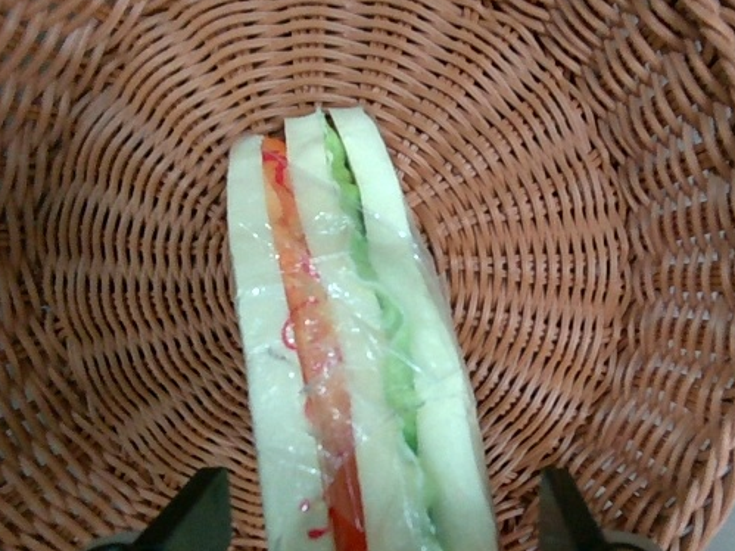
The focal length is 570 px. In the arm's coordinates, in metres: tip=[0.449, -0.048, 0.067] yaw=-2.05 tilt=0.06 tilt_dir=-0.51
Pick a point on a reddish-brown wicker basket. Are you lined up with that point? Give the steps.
Reddish-brown wicker basket: at (619, 224)
Going straight down, the gripper lands at: (388, 486)
Error right in the image: about 0.082 m
Error up in the image: about 0.075 m
Image right, in the arm's axes = (cos(yaw), sin(yaw)) = (cos(-2.05), sin(-2.05)) = (-0.461, -0.887)
Image up, in the arm's axes = (-sin(yaw), cos(yaw)) = (0.887, -0.461)
Move = error right * image right + error up * image up = 0.082 * (-0.461, -0.887) + 0.075 * (0.887, -0.461) = (0.029, -0.107) m
New position = tip + move = (0.449, -0.048) + (0.029, -0.107) = (0.478, -0.155) m
Length of the move = sqrt(0.029^2 + (-0.107)^2) = 0.111 m
Lined up (within 0.02 m)? 0.111 >= 0.02, so no
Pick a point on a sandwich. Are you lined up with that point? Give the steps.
Sandwich: at (351, 429)
Going straight down, the gripper lands at: (388, 486)
Error right in the image: about -0.004 m
Error up in the image: about 0.030 m
Image right, in the arm's axes = (cos(yaw), sin(yaw)) = (cos(-2.05), sin(-2.05)) = (-0.461, -0.887)
Image up, in the arm's axes = (-sin(yaw), cos(yaw)) = (0.887, -0.461)
Move = error right * image right + error up * image up = -0.004 * (-0.461, -0.887) + 0.030 * (0.887, -0.461) = (0.028, -0.010) m
New position = tip + move = (0.449, -0.048) + (0.028, -0.010) = (0.477, -0.058) m
Length of the move = sqrt(0.028^2 + (-0.010)^2) = 0.030 m
Lined up (within 0.02 m)? 0.030 >= 0.02, so no
